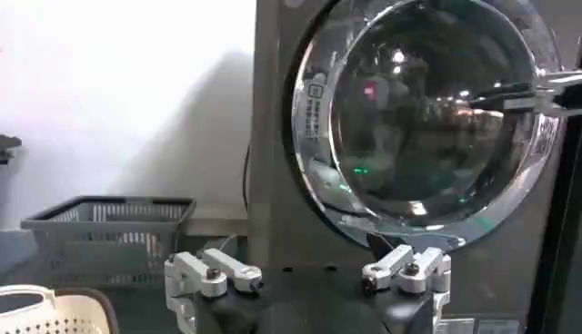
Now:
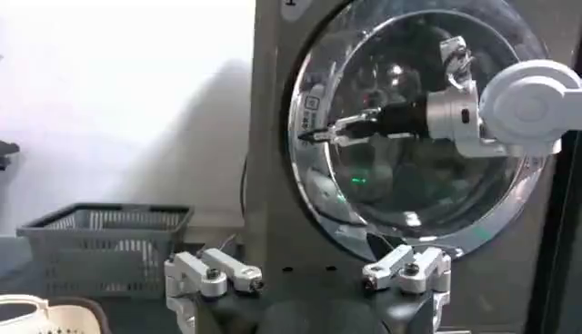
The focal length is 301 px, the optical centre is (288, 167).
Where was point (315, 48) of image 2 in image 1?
[317, 36]
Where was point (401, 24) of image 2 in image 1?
[404, 10]
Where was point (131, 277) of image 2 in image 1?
[135, 269]
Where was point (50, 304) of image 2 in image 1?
[57, 294]
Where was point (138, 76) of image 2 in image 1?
[139, 69]
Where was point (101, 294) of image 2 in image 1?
[106, 286]
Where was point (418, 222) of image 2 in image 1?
[424, 211]
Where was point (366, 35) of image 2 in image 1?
[369, 21]
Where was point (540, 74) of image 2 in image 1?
moved
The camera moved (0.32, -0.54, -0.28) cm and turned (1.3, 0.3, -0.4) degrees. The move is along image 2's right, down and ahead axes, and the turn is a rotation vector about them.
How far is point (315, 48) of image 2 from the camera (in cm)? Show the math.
In image 1: (317, 36)
Lens distortion: small
Corrected for the turn = (317, 36) rotated by (-1.3, -0.3, 0.4) degrees = (316, 44)
Disparity in y = 44 - 48 = -4 px, too small to triangulate
Depth ≈ 51.4 cm
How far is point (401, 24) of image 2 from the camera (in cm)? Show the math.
In image 1: (404, 10)
Lens distortion: small
Corrected for the turn = (404, 10) rotated by (-1.3, -0.3, 0.4) degrees = (402, 20)
Disparity in y = 20 - 24 = -4 px, too small to triangulate
Depth ≈ 53.1 cm
